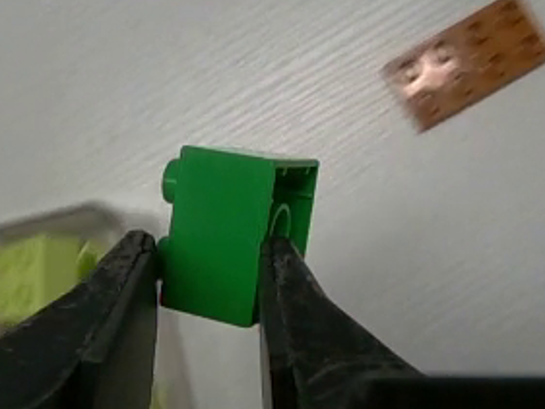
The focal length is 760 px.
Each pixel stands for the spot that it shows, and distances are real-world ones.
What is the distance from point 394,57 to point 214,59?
0.08m

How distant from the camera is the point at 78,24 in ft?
1.14

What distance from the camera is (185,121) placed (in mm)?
339

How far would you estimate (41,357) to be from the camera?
0.278ft

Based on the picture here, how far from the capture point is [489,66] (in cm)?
31.8

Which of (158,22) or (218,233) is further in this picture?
(158,22)

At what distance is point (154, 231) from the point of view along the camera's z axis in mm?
339

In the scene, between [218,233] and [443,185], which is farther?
[443,185]

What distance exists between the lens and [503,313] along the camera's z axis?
1.060 ft

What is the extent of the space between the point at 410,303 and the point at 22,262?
0.16 m

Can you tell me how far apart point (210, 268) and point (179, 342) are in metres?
0.20

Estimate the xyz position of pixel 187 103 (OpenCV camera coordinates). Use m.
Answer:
(-0.039, -0.045, 0.340)

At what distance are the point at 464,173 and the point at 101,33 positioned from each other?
0.570 ft

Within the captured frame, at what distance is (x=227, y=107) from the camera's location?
0.34 metres

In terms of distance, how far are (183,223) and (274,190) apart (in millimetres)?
18

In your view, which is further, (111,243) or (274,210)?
(111,243)

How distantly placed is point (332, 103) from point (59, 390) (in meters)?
0.27

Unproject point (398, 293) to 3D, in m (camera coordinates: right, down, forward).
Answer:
(0.053, 0.037, 0.328)

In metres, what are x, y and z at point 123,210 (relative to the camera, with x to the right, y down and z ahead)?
(-0.067, 0.002, 0.340)

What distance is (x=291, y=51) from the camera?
33.6cm

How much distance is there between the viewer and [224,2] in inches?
13.38

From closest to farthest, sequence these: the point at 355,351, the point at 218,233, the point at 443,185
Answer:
1. the point at 355,351
2. the point at 218,233
3. the point at 443,185

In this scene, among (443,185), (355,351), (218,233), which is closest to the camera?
(355,351)
